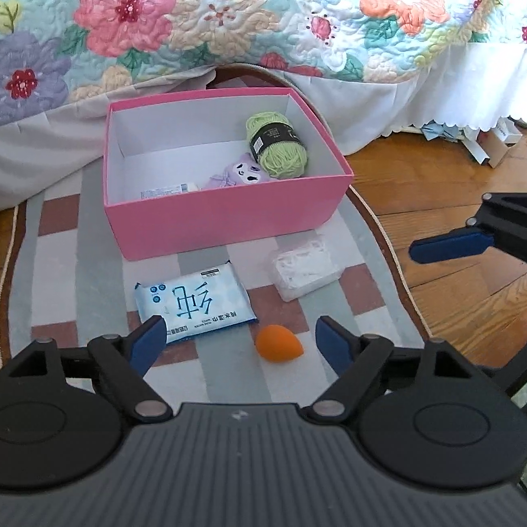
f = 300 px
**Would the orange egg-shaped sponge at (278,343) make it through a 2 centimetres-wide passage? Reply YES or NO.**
NO

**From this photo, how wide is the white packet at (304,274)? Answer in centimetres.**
Approximately 5.5 centimetres.

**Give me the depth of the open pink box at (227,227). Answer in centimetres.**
Maybe 35.7 centimetres.

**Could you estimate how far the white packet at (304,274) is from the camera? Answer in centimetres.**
Around 35.2 centimetres.

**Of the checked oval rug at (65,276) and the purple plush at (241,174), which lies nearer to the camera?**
The closer one is the checked oval rug.

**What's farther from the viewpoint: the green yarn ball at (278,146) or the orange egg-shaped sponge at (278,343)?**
The green yarn ball.

